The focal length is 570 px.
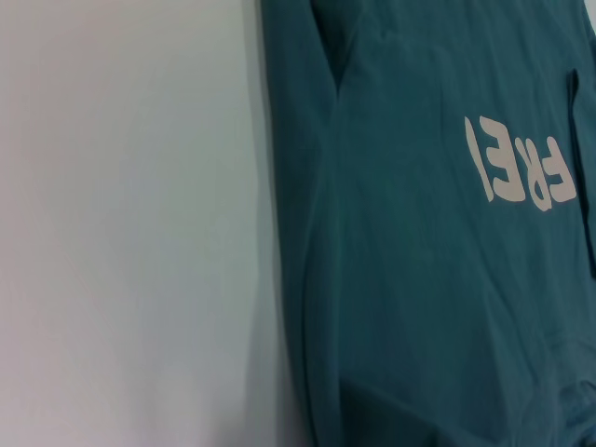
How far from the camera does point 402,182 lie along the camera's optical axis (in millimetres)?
261

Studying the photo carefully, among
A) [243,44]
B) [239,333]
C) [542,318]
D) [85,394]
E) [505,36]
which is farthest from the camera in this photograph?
[505,36]

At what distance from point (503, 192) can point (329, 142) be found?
0.147 metres

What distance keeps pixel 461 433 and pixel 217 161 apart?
0.481 feet

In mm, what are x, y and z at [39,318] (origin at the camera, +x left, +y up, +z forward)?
(64, -23, 145)

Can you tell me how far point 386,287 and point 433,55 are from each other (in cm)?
15.8

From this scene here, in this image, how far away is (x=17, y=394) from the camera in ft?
0.450

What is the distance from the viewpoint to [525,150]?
0.370 meters

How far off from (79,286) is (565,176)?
35.7cm

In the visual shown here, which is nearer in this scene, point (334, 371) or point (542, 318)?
point (334, 371)

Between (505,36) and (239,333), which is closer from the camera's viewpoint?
(239,333)

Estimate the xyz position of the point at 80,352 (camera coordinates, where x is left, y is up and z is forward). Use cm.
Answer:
(5.5, -3.3, 15.0)

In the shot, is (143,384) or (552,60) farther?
(552,60)

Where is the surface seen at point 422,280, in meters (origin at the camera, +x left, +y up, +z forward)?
(-0.056, -0.023, 0.245)

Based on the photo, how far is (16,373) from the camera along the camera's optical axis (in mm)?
138

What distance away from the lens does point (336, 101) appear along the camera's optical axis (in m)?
0.244

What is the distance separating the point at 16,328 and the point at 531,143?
1.110ft

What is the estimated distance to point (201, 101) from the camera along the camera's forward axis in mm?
204

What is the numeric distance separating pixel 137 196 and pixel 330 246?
0.241 ft

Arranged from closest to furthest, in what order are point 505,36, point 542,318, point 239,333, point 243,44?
point 239,333 < point 243,44 < point 542,318 < point 505,36

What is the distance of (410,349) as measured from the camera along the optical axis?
0.226m

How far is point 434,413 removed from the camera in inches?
8.86

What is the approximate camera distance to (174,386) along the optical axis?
16.5cm
